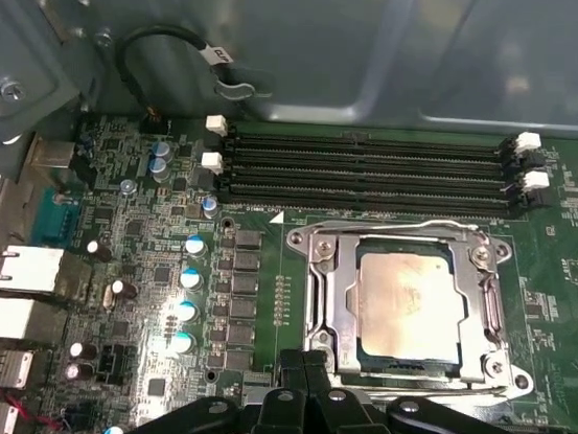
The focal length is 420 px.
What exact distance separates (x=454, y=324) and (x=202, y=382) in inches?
4.14

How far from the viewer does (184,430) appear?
0.092 meters

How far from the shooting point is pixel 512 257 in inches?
7.51

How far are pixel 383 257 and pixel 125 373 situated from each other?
117 mm

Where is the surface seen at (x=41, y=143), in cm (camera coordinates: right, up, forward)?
(-10.7, 3.2, 17.4)

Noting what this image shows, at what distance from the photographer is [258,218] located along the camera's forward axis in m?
0.193

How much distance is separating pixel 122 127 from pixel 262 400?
15.5 centimetres

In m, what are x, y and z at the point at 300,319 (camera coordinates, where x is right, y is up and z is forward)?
(0.005, -0.043, 0.177)

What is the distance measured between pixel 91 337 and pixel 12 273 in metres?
0.041

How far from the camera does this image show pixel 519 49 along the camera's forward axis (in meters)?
0.163

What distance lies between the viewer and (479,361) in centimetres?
16.8

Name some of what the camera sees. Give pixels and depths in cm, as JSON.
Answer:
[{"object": "cpu cover", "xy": [489, 304], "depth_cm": 17.7}]

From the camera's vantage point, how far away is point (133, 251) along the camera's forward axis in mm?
185

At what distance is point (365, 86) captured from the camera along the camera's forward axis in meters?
0.190

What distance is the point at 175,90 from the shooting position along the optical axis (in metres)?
0.194

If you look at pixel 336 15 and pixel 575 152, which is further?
pixel 575 152

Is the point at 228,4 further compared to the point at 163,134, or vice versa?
the point at 163,134
